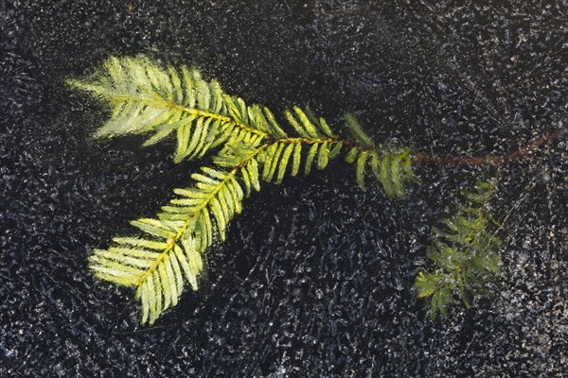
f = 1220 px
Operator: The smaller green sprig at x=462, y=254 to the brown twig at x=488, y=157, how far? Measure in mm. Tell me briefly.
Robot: Roughly 37mm in a straight line.
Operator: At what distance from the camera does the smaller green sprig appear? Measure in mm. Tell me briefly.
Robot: About 434mm from the camera.
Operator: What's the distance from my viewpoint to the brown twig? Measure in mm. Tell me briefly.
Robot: Approximately 440mm.
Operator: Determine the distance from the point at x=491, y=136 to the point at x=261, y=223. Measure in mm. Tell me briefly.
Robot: About 89mm, straight-line.
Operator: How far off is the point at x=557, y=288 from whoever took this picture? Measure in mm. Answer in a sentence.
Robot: It's roughly 435mm from the lens.
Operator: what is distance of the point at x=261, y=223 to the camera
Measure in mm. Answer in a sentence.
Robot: I'd estimate 435mm.
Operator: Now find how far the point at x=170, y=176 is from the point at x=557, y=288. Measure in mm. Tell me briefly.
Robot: Close to 143mm.
